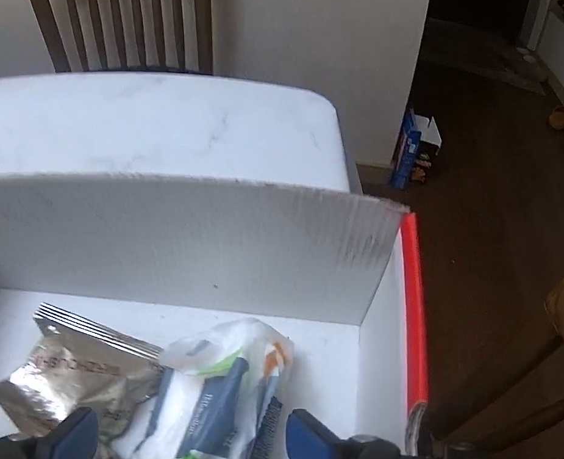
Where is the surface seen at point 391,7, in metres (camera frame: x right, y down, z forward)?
(0.302, -0.580, 1.057)

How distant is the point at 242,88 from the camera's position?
467 millimetres

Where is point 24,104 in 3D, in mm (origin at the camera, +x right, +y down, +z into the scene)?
(-283, -156, 448)

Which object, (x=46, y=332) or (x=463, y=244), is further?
(x=463, y=244)

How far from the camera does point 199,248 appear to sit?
246 mm

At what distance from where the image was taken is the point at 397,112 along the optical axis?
1.314 meters

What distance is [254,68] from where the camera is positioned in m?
1.226

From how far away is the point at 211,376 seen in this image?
0.701 ft

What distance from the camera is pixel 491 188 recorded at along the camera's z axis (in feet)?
5.199

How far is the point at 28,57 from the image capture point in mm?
1160

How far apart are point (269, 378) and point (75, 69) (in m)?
1.176

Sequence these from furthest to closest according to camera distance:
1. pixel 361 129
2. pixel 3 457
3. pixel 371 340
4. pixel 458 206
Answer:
pixel 458 206 > pixel 361 129 > pixel 371 340 > pixel 3 457

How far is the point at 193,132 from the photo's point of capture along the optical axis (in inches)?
16.25

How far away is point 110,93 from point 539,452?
1.200 meters

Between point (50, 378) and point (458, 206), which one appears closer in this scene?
point (50, 378)

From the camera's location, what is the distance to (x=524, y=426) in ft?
1.267

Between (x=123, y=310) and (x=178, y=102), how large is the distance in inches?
9.64

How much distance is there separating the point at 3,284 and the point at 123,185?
149 mm

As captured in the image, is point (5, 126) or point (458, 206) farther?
point (458, 206)

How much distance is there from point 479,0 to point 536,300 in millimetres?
1971

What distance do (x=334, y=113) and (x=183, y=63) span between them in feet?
2.609

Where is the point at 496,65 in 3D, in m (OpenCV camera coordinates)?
(1.227, -0.955, 2.240)

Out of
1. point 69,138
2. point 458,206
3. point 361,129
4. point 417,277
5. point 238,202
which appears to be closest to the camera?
point 417,277
